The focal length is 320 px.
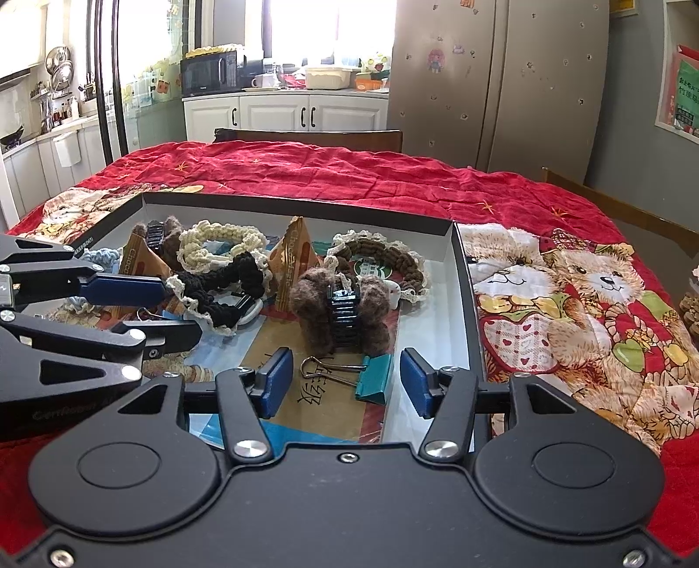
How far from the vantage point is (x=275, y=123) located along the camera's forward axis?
5.461 ft

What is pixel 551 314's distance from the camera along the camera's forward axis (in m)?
0.215

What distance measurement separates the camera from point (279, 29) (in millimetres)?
1726

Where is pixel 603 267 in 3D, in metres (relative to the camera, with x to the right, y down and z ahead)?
(0.278, -0.008, 0.273)

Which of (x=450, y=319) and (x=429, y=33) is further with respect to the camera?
(x=429, y=33)

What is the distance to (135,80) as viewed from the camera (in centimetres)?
139.5

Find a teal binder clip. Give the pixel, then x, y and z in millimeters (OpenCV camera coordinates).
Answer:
[371, 378], at (12, 52, 157)

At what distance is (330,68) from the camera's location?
5.155 ft

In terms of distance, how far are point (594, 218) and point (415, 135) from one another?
0.977 meters

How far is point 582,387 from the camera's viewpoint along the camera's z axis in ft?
0.523

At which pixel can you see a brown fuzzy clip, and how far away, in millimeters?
(340,314), 165 millimeters

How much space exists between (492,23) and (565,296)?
121.2cm

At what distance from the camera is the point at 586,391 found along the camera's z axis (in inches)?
6.16

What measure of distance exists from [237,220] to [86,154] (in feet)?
8.848

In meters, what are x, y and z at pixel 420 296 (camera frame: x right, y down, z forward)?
(0.049, 0.015, 0.214)

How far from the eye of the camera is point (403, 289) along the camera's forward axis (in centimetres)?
21.6

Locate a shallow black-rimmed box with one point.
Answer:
[306,208]

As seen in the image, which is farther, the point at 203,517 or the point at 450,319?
the point at 450,319

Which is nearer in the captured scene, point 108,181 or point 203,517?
point 203,517

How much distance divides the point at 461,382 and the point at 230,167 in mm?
460
